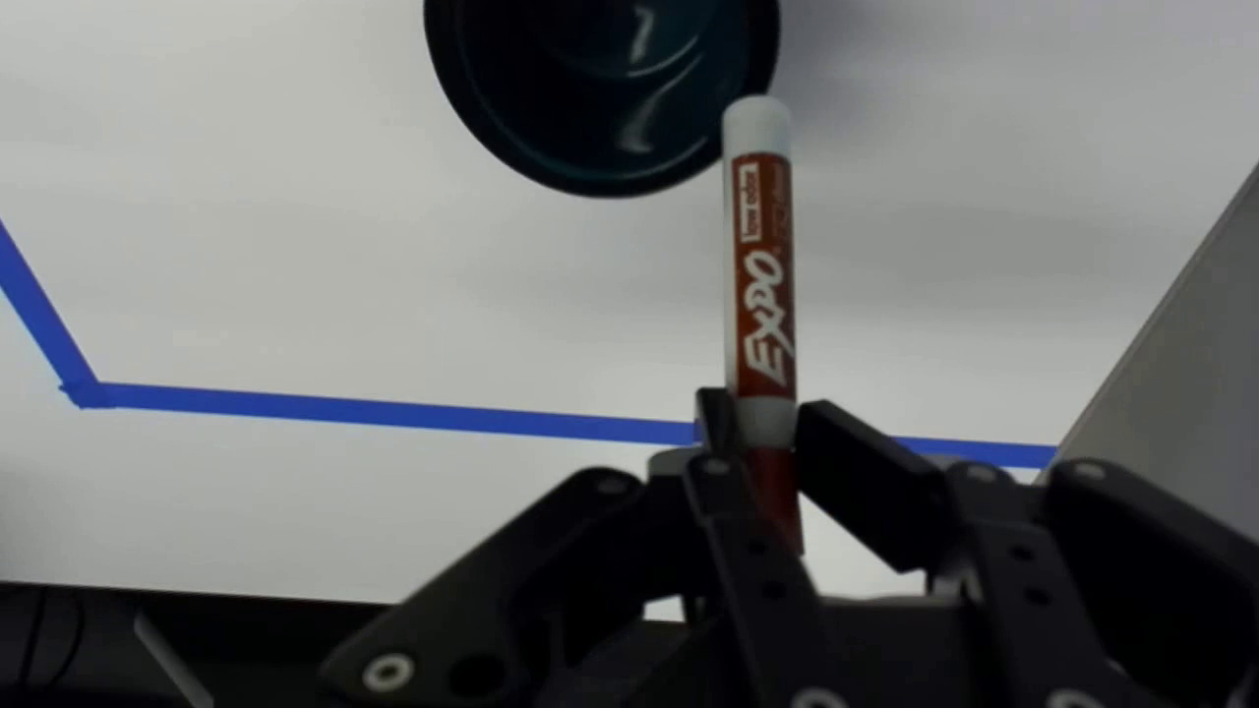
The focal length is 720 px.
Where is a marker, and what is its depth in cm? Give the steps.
Position in the image: (758, 268)
Opposite edges: (725, 325), (794, 323)
Size in the image = √((794 - 725)² + (325 - 323)²) = 69 px
True size ≈ 1.6 cm
Depth = focal length × true size / size in the image = 720 × 1.6 / 69 = 16.7 cm
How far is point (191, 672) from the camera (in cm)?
108.8
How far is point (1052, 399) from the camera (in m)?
0.436
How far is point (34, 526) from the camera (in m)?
0.577
